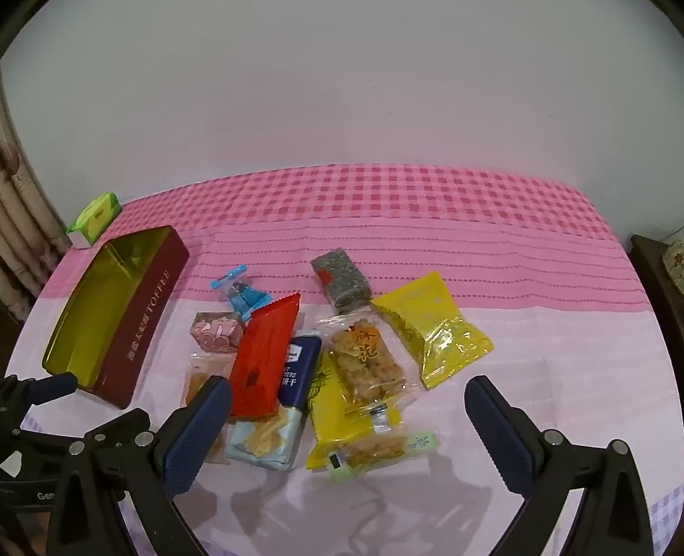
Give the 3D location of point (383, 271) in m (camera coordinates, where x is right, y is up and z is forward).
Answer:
(0.043, 0.007, 0.289)

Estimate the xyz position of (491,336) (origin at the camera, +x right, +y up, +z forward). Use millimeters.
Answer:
(135, -51, 225)

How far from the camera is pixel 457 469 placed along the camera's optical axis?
156mm

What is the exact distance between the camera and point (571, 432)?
0.150 meters

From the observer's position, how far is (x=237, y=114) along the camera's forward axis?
0.404 m

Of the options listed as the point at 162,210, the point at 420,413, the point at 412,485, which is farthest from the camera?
the point at 162,210

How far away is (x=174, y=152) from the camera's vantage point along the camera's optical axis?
45.9cm

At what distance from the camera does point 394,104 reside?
1.221 ft

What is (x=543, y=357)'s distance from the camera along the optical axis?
20.1cm

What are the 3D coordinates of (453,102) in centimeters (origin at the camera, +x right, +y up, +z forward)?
(16.8, 27.4, 34.9)

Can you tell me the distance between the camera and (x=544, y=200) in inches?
14.01

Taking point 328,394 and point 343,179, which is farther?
point 343,179

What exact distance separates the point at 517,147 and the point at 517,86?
0.362ft

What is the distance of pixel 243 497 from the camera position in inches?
6.14

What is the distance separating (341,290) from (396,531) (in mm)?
202

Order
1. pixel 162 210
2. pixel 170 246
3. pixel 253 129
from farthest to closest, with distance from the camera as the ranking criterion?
pixel 162 210 → pixel 253 129 → pixel 170 246

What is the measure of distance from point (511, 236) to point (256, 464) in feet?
1.186

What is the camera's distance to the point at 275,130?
0.425 metres

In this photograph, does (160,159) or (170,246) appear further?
(160,159)

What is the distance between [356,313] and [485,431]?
0.183 m

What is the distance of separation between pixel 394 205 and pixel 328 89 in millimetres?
218

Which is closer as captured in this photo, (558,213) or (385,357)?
(385,357)

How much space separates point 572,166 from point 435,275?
405 mm
